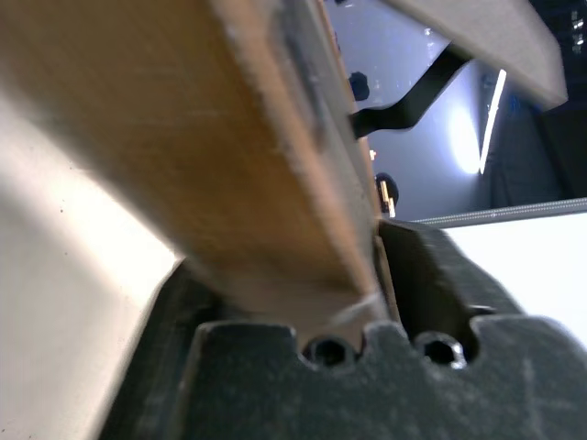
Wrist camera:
**Is pixel (244,27) nearer to the camera than pixel (62,198), or the other way round?**
Pixel (244,27)

**Find the distance between pixel (467,365) and the camera. (Unit: centimetres) A rough figure will do. Don't use digits.**
Six centimetres

**Tell me if pixel (260,153) is nearer to the camera than 10 centimetres. Reply YES or NO.**
YES

**Looking at this photo, what's the depth of pixel (233,19)? (Unit: centimetres) A rough figure will do. Don't use digits.**
Five centimetres

**how far away is pixel (164,390) from the camera in this shot
(Unit: centimetres) A rough figure will do. Don't use digits.**
Six centimetres

**How far does pixel (244,27) sit from pixel (62,198)? (Unit: centimetres) A rough figure will do. Don't use digits.**
Twenty-two centimetres

